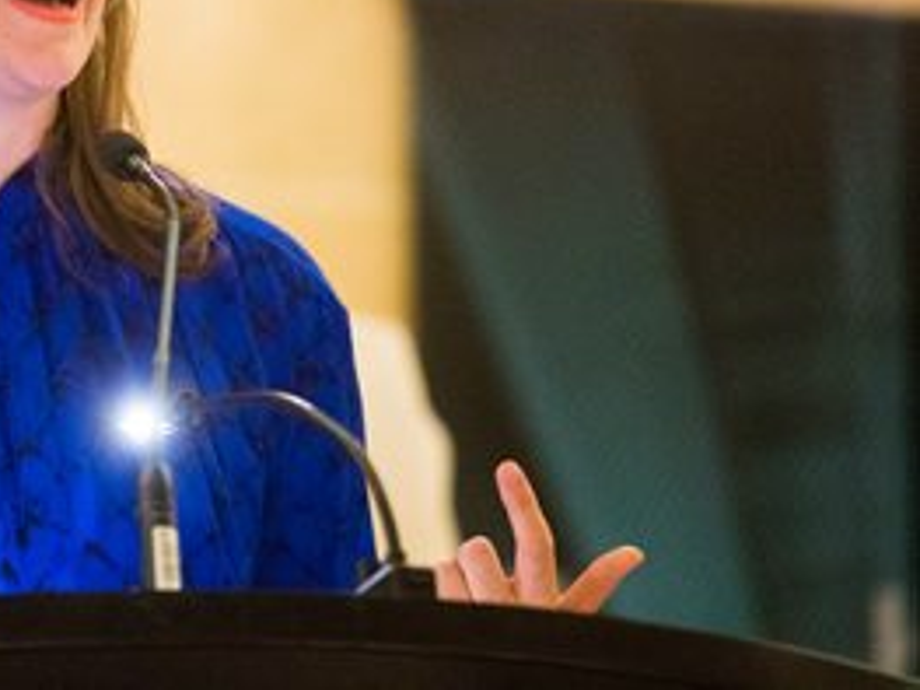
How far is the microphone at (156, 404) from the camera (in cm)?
393.3
